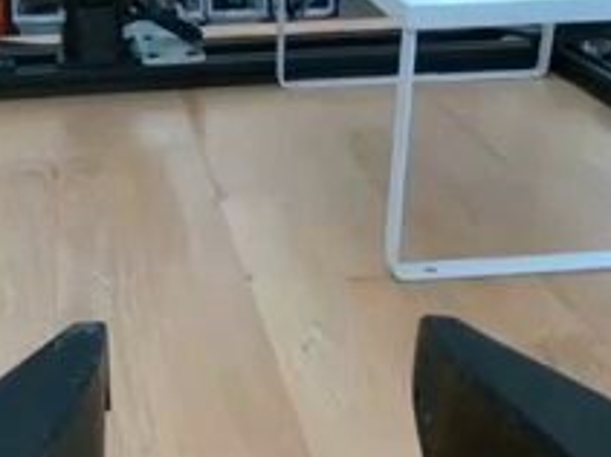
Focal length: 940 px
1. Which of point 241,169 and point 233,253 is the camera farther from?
point 241,169
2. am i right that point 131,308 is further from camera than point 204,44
no
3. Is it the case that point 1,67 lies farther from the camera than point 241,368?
yes
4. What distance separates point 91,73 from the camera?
about 70.9 centimeters
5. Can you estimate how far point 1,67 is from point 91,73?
about 7.0 centimeters
